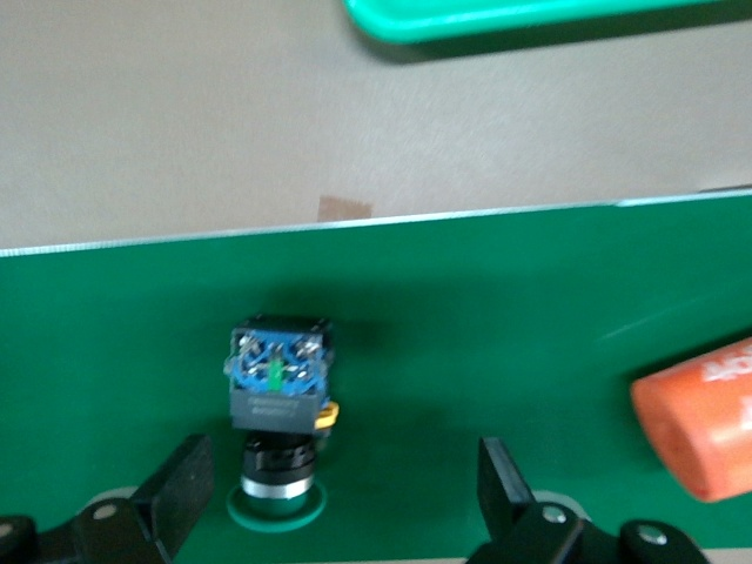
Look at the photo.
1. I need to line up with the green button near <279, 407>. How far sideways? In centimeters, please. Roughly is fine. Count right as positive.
-3
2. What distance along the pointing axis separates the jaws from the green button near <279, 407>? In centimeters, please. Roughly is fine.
1
